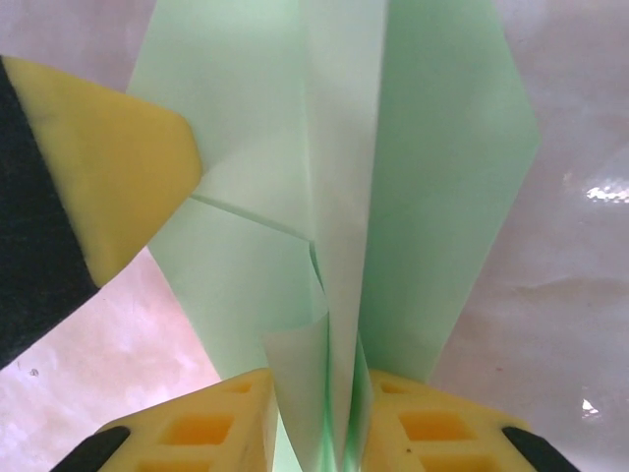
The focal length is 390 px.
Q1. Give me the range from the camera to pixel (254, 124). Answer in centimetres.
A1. 10.3 centimetres

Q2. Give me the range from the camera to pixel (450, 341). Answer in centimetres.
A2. 9.4 centimetres

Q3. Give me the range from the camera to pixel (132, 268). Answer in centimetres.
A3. 13.1 centimetres

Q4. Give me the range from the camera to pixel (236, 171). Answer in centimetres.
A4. 10.7 centimetres

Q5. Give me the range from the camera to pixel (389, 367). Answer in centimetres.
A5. 10.0 centimetres

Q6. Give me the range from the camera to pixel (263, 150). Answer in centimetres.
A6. 10.3 centimetres

